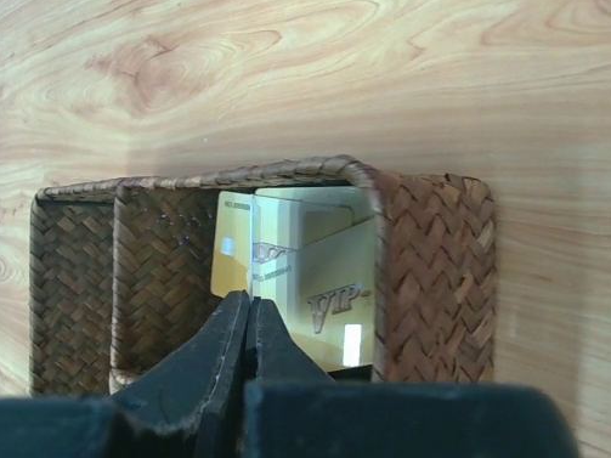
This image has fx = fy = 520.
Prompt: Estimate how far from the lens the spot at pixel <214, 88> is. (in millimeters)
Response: around 323 mm

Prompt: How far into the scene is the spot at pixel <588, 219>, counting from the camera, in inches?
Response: around 7.3 in

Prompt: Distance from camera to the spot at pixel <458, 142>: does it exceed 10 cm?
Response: yes

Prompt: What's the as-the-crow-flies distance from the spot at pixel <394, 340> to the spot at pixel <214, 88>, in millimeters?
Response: around 226 mm

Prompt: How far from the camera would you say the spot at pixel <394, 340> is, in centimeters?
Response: around 15.0 cm

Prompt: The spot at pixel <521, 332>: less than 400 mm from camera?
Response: yes

